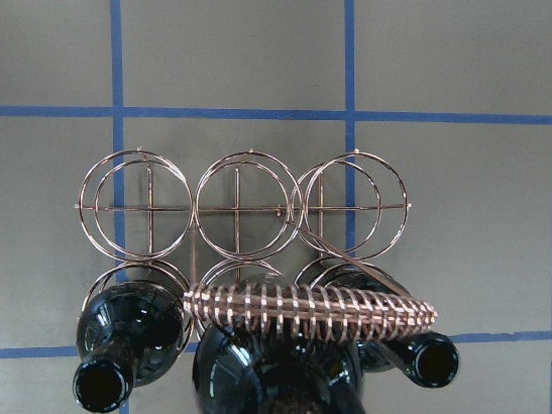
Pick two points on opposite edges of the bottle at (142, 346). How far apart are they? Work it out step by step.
Physical size ≈ 7.0 cm
Opposite edges: (77, 346), (181, 346)
Size in the image = 181 - 77 = 104 px
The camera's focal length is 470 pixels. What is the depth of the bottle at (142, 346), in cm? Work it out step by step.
Distance = focal length * physical size / size in the image = 470 * 7.0 / 104 = 31.6 cm
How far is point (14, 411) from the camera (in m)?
0.465
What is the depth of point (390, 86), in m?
0.487
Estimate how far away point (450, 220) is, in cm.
50.1
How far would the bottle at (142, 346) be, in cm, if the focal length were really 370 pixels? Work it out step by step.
Distance = focal length * physical size / size in the image = 370 * 7.0 / 104 = 24.9 cm
